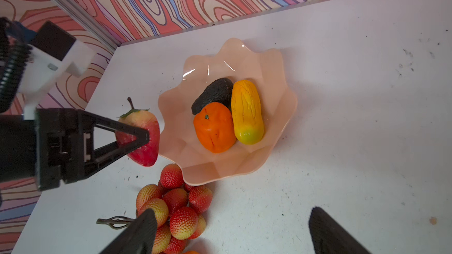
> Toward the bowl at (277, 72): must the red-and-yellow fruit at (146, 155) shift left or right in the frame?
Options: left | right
right
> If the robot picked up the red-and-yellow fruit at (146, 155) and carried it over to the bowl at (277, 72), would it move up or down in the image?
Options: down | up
up
